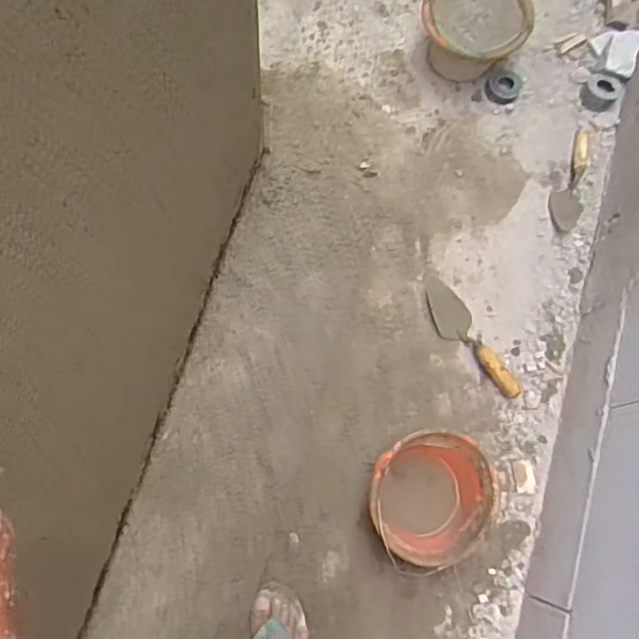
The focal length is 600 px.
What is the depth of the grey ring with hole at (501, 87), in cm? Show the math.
Endpoints: (484, 87), (522, 87)
Actual size ~ 9.9 cm
Size in pixels = 522 - 484 = 38 px
Distance = focal length * actual size / size in pixels = 600 * 9.9 / 38 = 156.3 cm
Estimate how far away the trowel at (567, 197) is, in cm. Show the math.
Endpoints: (579, 128), (565, 233)
Actual size ~ 25.9 cm
Size in pixels = sqrt((579 - 565)**2 + (233 - 128)**2) = 106 px
Distance = focal length * actual size / size in pixels = 600 * 25.9 / 106 = 146.6 cm
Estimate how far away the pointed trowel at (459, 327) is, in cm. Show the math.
Endpoints: (425, 278), (510, 398)
Actual size ~ 33.5 cm
Size in pixels = sqrt((510 - 425)**2 + (398 - 278)**2) = 147 px
Distance = focal length * actual size / size in pixels = 600 * 33.5 / 147 = 136.7 cm
